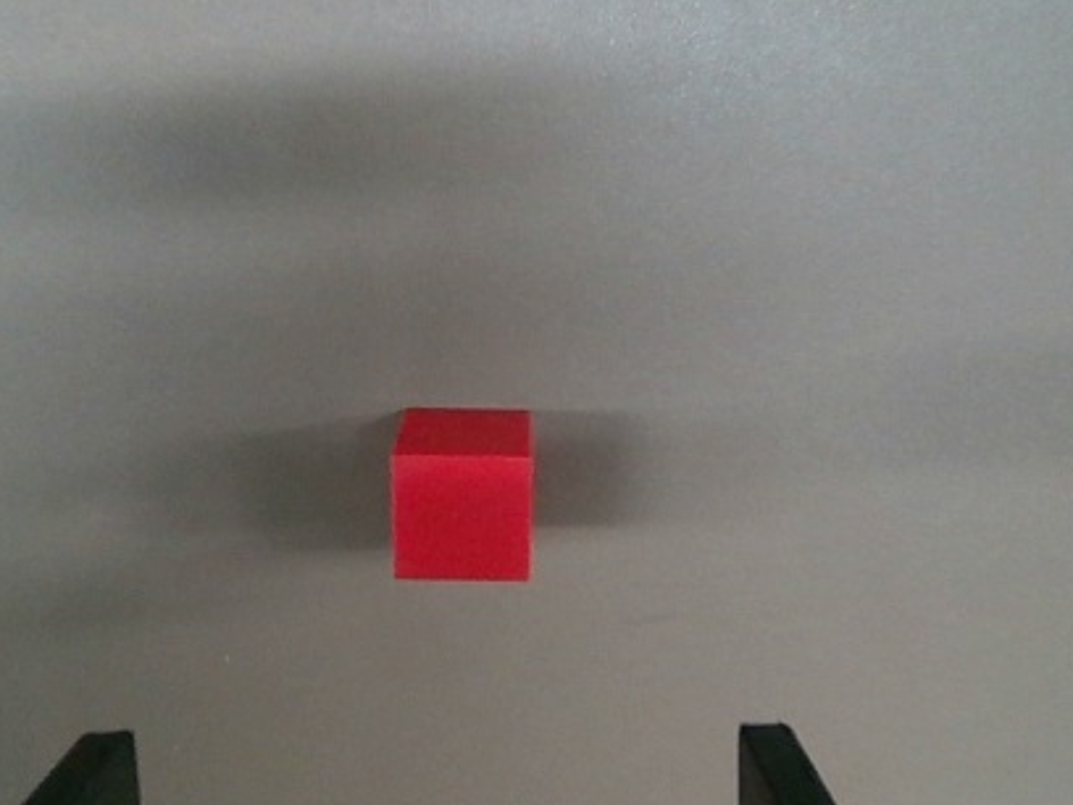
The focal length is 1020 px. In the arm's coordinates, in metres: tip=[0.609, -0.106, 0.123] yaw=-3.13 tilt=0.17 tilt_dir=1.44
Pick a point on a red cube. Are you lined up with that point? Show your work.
Red cube: at (458, 461)
Where the gripper would land: (470, 504)
Error right in the image ≈ -0.003 m
Error up in the image ≈ 0.011 m
Image right, in the arm's axes = (cos(yaw), sin(yaw)) = (cos(-3.13), sin(-3.13)) = (-1.000, -0.012)
Image up, in the arm's axes = (-sin(yaw), cos(yaw)) = (0.012, -1.000)
Move = error right × image right + error up × image up = -0.003 × (-1.000, -0.012) + 0.011 × (0.012, -1.000) = (0.003, -0.011) m
New position = tip + move = (0.609, -0.106) + (0.003, -0.011) = (0.612, -0.117) m
Length of the move = √(0.003² + (-0.011)²) = 0.011 m
Lined up (within 0.02 m)? 0.011 < 0.02, so yes
